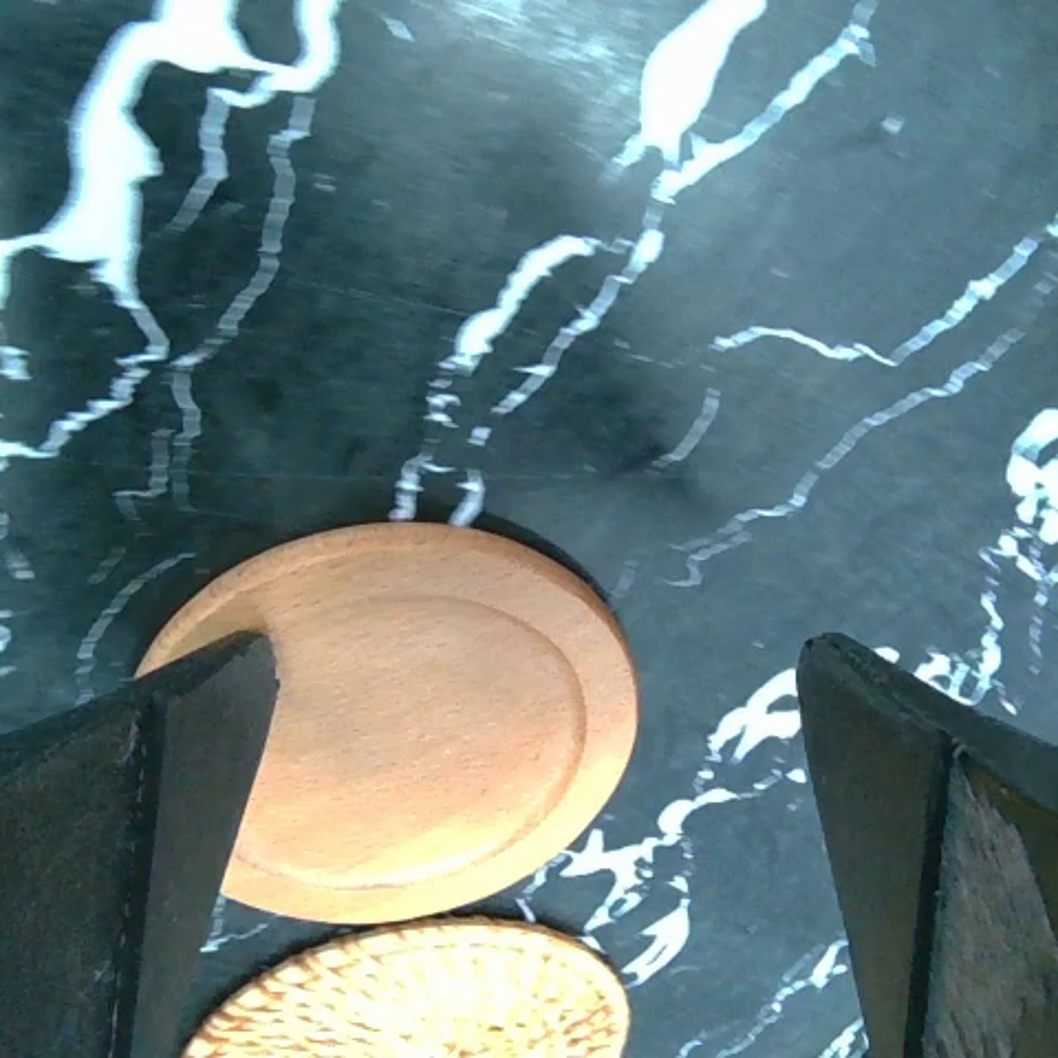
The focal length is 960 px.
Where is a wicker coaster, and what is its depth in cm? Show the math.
Location: (474, 986)
Endpoints: (243, 988), (622, 988)
Span in the image = 622 − 243 = 379 px
Physical span ≈ 8.8 cm
Distance from the camera = focal length × physical span / span in the image = 960 × 8.8 / 379 = 22.3 cm
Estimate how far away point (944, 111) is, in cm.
14.0
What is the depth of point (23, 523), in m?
0.138
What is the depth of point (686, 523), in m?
0.168
